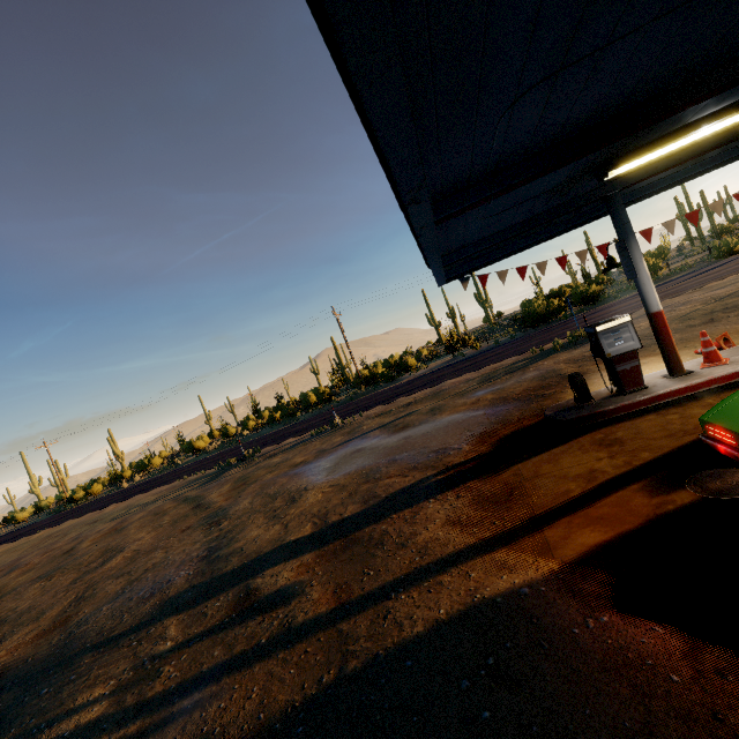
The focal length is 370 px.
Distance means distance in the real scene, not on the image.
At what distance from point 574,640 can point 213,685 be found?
12.8ft

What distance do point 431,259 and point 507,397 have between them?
22.2 feet

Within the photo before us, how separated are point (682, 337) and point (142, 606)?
14731mm

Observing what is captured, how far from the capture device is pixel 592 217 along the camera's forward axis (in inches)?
373

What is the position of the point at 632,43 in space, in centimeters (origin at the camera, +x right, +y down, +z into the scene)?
(204, -253, 287)

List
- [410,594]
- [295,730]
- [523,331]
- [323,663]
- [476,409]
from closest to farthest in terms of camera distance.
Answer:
[295,730], [323,663], [410,594], [476,409], [523,331]

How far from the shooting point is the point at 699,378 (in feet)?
22.7

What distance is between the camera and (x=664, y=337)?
7.40 meters

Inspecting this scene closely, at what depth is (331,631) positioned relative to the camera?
4.32 m

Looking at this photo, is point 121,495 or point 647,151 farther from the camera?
point 121,495

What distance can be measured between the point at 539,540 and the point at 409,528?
82.4 inches

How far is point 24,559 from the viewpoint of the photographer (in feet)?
61.6

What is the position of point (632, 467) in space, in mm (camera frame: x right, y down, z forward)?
(3713, 1379, 5223)

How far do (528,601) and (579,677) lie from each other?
85cm

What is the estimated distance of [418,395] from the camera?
18562 millimetres

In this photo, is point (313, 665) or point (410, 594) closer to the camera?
point (313, 665)

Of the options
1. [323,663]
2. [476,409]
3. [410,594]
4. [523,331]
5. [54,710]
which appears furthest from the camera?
[523,331]

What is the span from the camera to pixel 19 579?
1469cm

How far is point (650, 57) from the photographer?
318 centimetres

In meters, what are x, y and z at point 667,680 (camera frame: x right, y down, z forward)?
(2.04, 2.13, 2.53)

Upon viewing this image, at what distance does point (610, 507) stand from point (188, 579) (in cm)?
768

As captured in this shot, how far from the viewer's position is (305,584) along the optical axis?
5.51m
